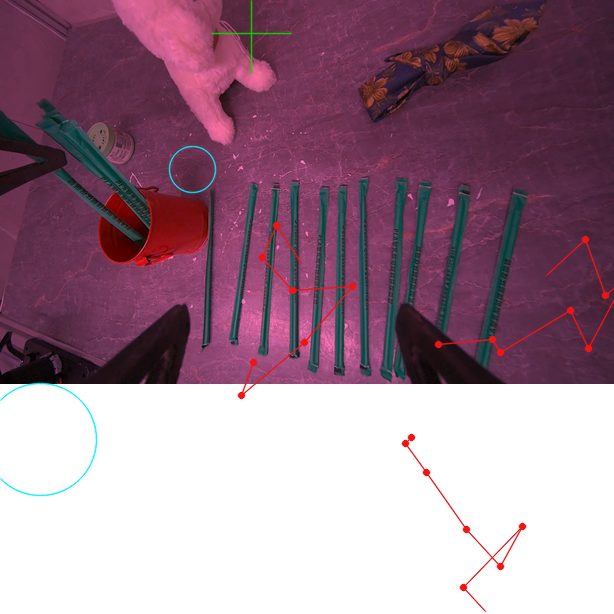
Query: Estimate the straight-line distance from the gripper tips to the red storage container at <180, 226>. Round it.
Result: I'd put it at 11 inches.
